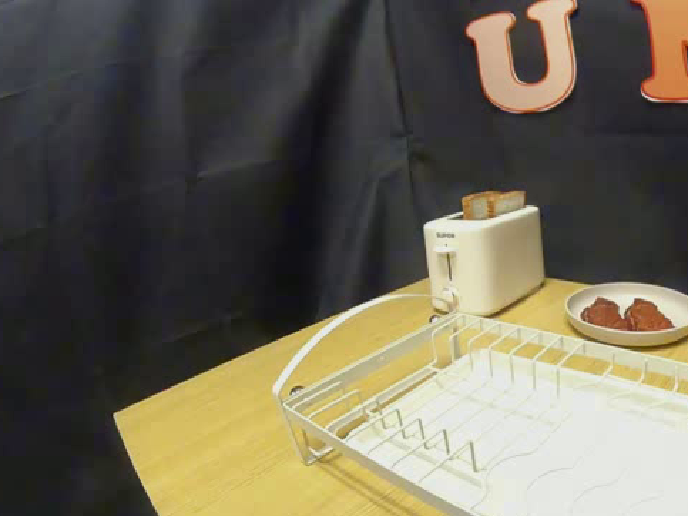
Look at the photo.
**Which is farther away in this picture, the white toaster at <483, 258> or the wooden table at <231, 502>?**
white toaster

**Check which of the spot at <121, 449> and the spot at <302, 434> is farther from the camera.**
spot at <121, 449>

**Please tell me the depth of the spot at <215, 89> as seen from the camera. Use cm. Leave out the unit.**
93.5

**Tell me if the spot at <120, 197> is nearer to the camera than 63 centimetres.**
no

**Which has the lower depth value, the spot at <308, 193> or the spot at <667, 200>?**
spot at <667, 200>

